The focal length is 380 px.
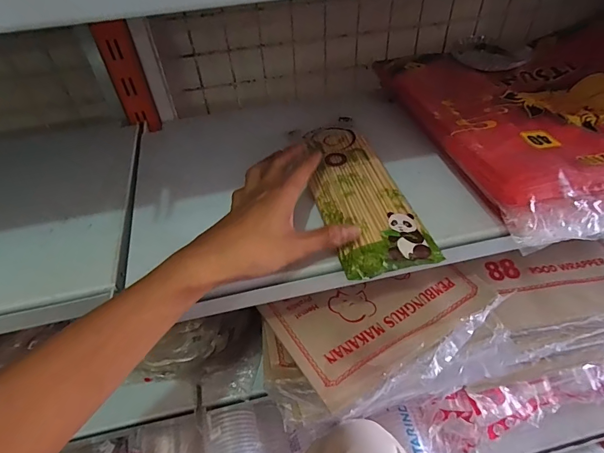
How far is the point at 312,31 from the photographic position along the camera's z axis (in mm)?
555

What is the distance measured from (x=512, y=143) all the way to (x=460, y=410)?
47.3cm

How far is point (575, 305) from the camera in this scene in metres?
0.535

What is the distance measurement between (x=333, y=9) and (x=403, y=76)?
0.466ft

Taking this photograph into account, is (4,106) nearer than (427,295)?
No

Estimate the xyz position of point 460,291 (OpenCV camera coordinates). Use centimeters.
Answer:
(20.8, 8.6, 49.9)

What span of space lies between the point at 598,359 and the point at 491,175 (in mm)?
459

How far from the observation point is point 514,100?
0.464 meters

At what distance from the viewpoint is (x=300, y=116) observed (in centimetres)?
64.5

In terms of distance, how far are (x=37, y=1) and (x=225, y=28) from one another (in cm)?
38.0

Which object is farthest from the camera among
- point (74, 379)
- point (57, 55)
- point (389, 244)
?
point (57, 55)

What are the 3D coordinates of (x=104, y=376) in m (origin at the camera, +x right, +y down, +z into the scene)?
(-0.129, 0.098, 0.249)

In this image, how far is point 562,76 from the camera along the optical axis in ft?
1.695

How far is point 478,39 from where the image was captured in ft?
1.987

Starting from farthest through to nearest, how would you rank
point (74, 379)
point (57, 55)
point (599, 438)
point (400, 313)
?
point (599, 438)
point (57, 55)
point (400, 313)
point (74, 379)

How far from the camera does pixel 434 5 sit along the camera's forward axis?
567mm

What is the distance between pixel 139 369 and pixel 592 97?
0.717 m

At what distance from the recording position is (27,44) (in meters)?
0.508

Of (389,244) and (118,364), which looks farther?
(389,244)

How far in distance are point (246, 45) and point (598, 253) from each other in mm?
622

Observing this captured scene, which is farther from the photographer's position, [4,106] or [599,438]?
[599,438]

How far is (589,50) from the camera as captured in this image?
0.542 m

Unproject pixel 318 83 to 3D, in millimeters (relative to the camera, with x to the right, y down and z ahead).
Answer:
(26, -229, 610)
